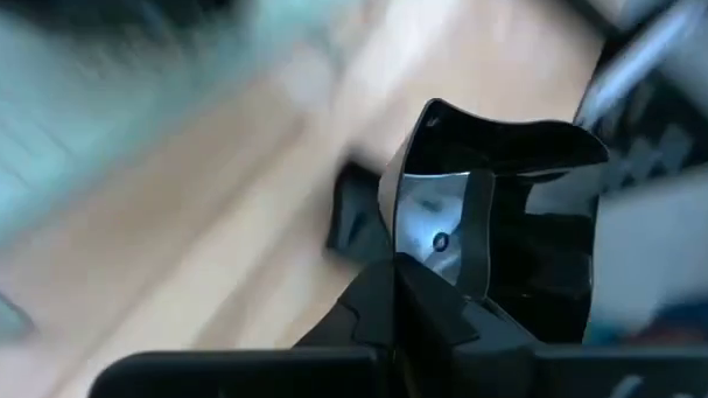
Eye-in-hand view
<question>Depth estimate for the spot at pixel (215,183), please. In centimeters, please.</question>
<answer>Estimated at 27.1 cm.</answer>
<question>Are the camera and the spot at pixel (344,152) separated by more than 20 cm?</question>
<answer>yep</answer>
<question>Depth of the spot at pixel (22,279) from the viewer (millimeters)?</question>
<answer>Roughly 216 mm from the viewpoint.</answer>
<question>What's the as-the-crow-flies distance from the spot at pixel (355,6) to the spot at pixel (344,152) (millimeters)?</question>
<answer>The distance is about 155 mm.</answer>
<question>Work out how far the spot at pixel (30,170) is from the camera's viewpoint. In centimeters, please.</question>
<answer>That's 23.4 cm.</answer>
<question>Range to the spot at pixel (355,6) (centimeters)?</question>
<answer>36.3 cm from the camera.</answer>
